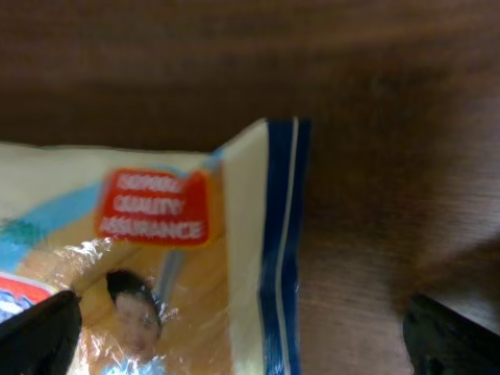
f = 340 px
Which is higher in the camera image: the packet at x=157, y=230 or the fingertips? In the camera image, the packet at x=157, y=230 appears higher than the fingertips.
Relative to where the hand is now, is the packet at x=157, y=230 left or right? Left, that's it.
